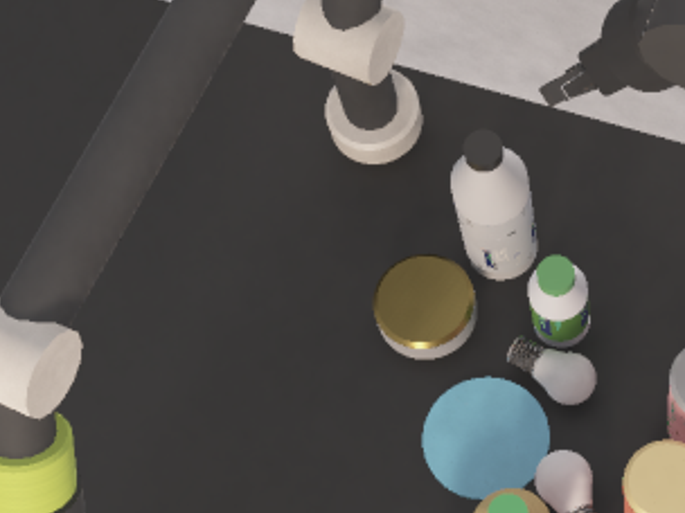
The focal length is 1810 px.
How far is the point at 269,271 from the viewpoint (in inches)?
61.65

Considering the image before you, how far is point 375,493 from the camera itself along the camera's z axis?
1.474 meters

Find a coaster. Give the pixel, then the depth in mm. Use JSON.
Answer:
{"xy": [485, 437], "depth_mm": 1473}

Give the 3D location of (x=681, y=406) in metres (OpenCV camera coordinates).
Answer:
(0.254, 0.112, 1.339)

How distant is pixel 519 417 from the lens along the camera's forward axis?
147.6cm

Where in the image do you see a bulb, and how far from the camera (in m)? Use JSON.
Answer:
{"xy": [555, 370], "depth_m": 1.449}

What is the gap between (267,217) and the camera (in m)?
1.586

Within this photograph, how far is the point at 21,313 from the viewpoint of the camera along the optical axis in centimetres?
116.6

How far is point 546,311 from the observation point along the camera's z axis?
4.692ft

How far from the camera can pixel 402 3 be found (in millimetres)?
2057

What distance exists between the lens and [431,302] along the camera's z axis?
4.900 ft
